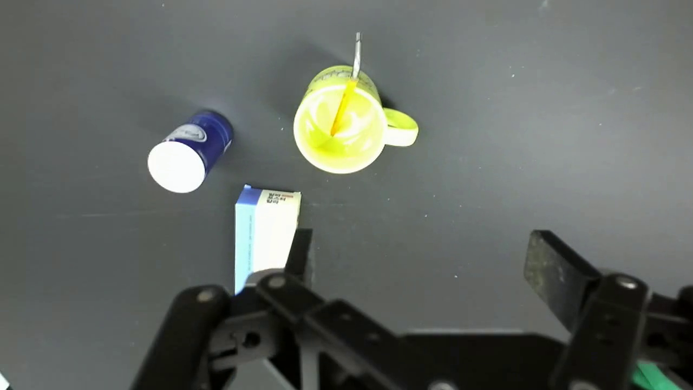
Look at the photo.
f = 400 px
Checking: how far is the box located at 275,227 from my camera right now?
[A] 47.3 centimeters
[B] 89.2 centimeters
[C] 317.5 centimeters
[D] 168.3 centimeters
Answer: [A]
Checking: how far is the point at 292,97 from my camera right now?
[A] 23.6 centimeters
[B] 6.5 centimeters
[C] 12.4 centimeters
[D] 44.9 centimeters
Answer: [D]
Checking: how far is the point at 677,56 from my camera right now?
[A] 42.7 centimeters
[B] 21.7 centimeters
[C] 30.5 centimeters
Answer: [A]
